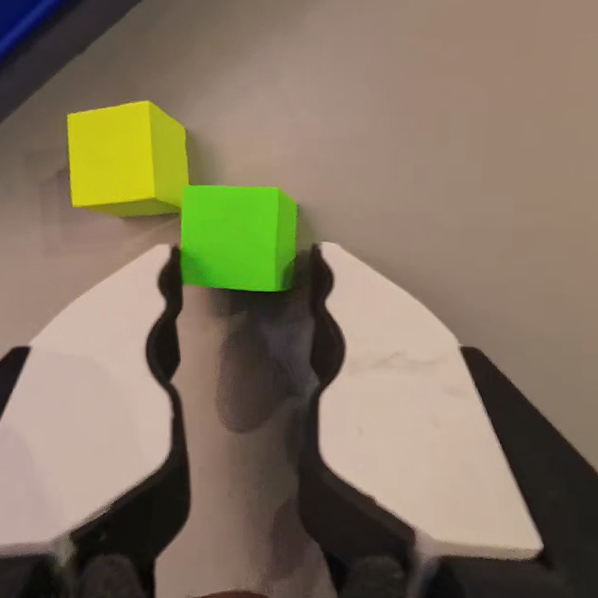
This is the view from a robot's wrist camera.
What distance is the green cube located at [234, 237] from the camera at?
126 millimeters
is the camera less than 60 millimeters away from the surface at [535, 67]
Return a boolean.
False
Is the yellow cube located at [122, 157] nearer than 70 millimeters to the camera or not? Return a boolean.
False
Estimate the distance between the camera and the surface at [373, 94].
144 millimeters
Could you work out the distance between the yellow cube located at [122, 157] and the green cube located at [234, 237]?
38 millimeters
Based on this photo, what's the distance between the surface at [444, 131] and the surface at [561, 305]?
54 millimeters
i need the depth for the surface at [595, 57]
134 millimeters
